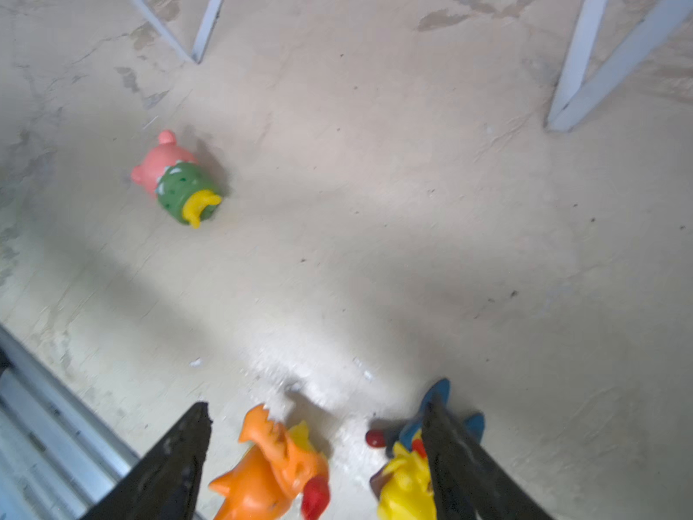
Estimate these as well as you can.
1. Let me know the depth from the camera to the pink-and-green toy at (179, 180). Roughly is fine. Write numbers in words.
Nineteen centimetres
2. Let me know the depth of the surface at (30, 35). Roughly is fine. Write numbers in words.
Twenty-nine centimetres
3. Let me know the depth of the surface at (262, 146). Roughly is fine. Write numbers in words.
Twenty-three centimetres
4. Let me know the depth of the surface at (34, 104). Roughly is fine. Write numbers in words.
Twenty-eight centimetres
